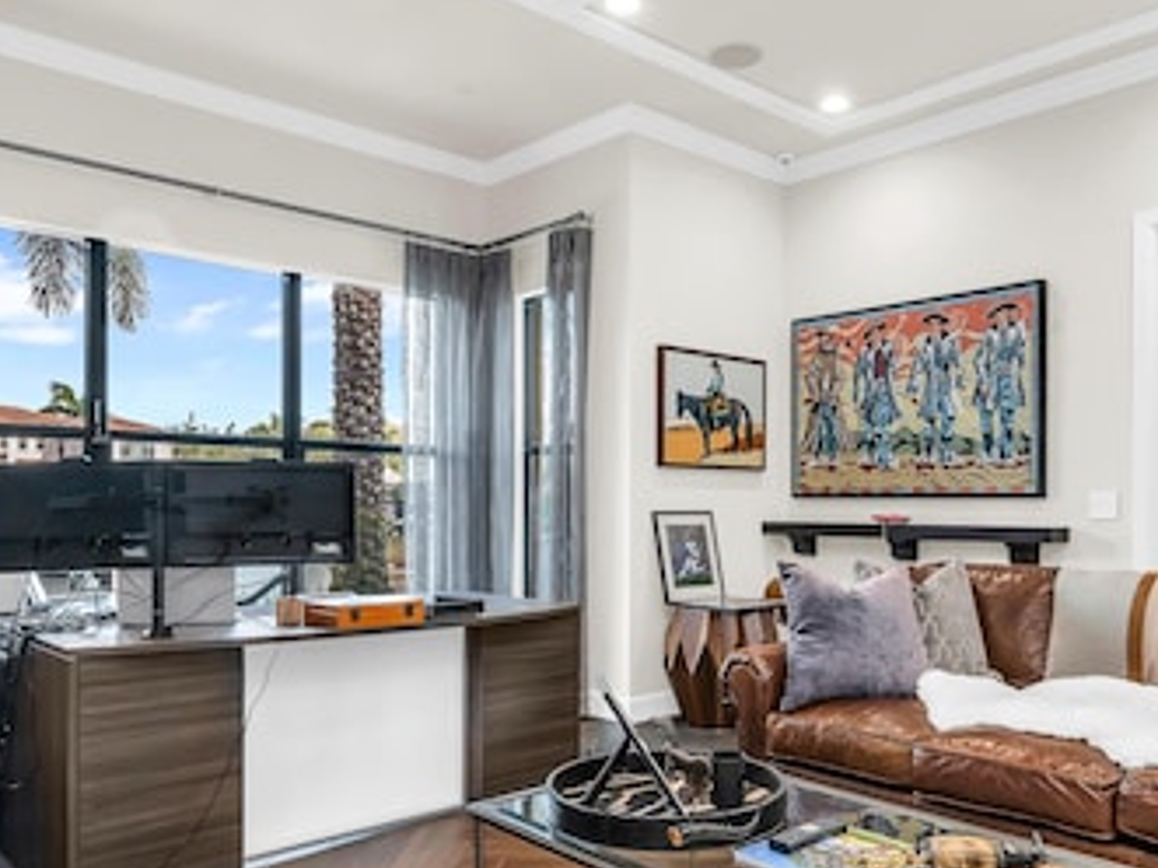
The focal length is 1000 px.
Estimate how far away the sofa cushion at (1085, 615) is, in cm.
331.7
